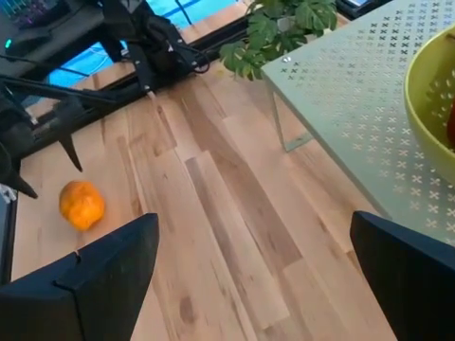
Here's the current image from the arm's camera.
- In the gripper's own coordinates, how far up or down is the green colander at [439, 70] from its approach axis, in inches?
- 1.9in up
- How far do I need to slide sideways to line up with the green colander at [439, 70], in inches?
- 5.2in to the right
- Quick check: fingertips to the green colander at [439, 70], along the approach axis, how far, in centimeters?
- Around 12.3cm
